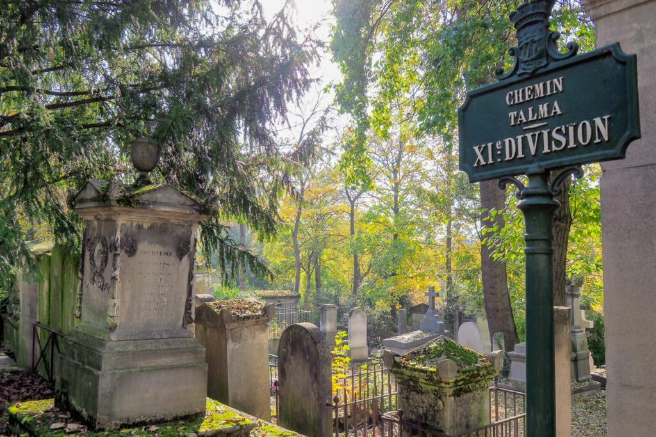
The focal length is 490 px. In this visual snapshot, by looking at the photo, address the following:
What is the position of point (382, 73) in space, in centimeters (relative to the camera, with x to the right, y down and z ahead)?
(106, -284, 962)

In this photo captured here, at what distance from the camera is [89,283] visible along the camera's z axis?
16.4 ft

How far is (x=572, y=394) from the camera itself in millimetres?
9984

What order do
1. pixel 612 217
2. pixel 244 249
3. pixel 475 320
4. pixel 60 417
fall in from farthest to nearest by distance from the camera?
pixel 475 320 > pixel 244 249 > pixel 60 417 > pixel 612 217

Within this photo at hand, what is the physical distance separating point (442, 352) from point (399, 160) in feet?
68.9

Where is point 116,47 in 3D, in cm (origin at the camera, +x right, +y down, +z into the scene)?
(-265, -216, 620)

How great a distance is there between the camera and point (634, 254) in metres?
2.63

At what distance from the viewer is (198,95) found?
6898 millimetres

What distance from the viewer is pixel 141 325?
4703 millimetres

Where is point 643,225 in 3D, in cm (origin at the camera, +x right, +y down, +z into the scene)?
(166, 4, 260)

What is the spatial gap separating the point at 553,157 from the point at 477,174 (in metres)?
0.37

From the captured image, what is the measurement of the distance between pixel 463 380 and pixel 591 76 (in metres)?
2.81

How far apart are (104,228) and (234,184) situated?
3.05m

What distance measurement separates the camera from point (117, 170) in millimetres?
7035

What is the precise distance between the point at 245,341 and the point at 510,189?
794 cm

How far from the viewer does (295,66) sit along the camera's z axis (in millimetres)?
7609

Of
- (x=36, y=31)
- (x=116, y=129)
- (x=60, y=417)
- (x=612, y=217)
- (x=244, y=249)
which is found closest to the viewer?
(x=612, y=217)

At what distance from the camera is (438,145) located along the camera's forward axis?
20.3 meters

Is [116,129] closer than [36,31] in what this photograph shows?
No

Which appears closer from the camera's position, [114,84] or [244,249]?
[114,84]

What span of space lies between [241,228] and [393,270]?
13.9m

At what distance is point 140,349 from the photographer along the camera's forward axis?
4574mm

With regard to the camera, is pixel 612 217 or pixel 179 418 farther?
pixel 179 418
